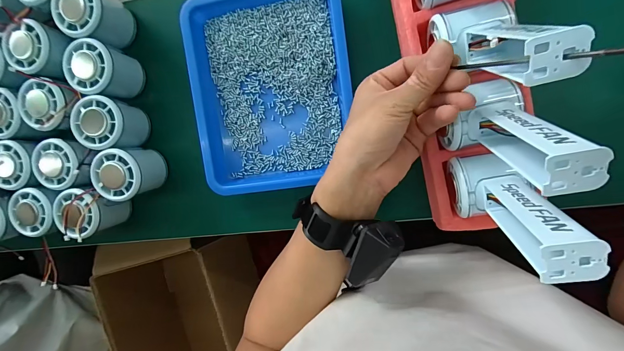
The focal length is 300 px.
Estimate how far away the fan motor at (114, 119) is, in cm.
34.6
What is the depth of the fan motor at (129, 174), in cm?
34.8
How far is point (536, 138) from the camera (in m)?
0.198
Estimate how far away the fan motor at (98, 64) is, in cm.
34.3
